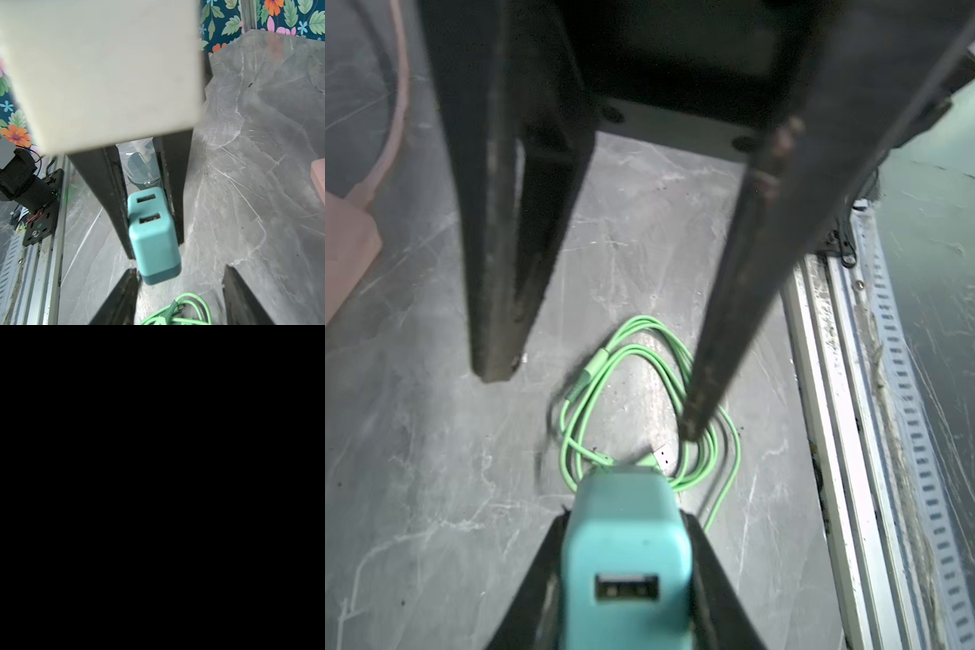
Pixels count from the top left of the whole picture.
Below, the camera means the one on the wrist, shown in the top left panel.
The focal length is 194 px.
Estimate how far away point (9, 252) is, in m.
0.418
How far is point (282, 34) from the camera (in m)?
0.581
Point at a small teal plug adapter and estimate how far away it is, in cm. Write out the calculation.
Location: (154, 242)
Endpoints: (130, 242), (175, 229)
Apparent size = √((175 − 130)² + (242 − 229)²) = 47 px
Real size ≈ 2.5 cm
Depth = focal length × real size / apparent size = 194 × 2.5 / 47 = 10.3 cm
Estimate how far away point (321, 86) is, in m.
0.384
